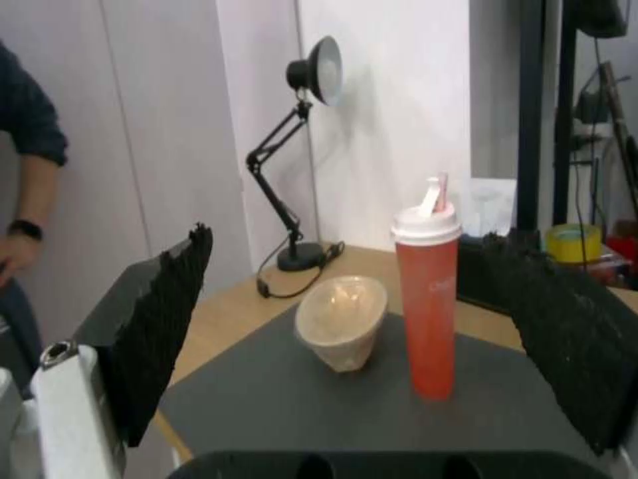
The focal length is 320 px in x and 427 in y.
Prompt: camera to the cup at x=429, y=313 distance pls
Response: 407 mm.

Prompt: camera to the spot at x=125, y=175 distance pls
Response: 1066 mm.

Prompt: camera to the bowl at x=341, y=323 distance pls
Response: 591 mm.

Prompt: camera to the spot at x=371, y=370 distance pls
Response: 513 mm.

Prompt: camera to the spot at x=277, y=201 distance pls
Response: 993 mm.

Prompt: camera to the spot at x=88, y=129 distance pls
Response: 985 mm.

